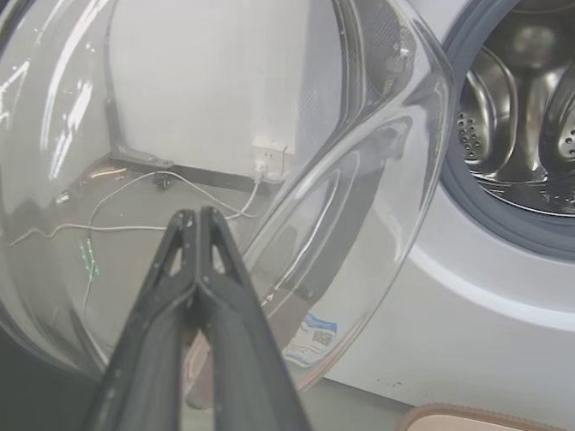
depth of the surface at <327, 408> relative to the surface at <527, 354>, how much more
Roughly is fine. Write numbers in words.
eleven centimetres

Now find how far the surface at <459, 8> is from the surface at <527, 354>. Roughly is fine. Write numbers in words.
forty-one centimetres

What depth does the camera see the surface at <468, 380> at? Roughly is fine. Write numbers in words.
sixty-one centimetres

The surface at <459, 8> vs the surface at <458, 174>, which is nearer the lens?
the surface at <459, 8>

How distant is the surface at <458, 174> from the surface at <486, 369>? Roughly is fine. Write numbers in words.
twenty-seven centimetres

